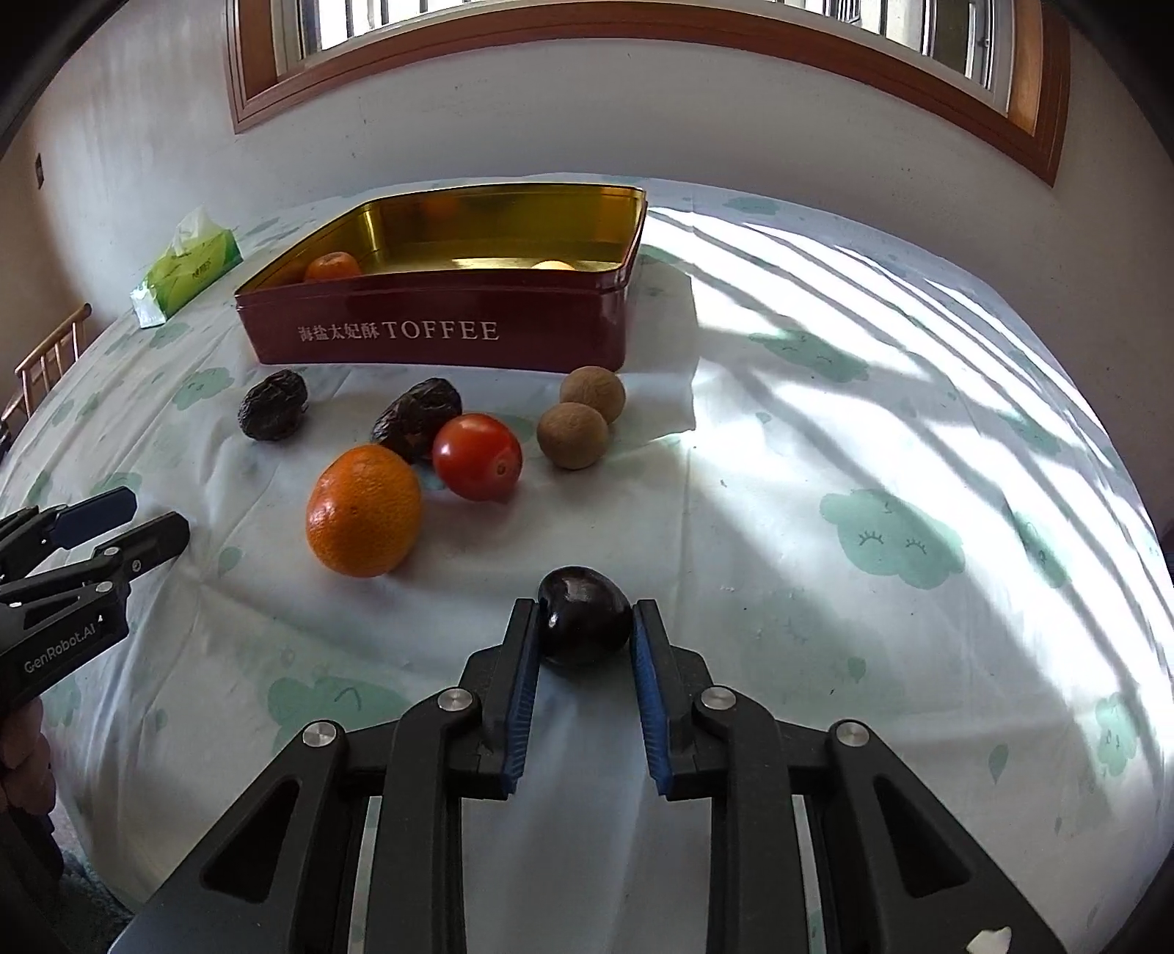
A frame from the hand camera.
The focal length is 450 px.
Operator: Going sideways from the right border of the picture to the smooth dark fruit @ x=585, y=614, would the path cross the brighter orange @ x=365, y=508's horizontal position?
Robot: No
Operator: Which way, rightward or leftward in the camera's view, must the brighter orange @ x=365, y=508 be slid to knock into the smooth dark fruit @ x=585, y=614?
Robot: Rightward
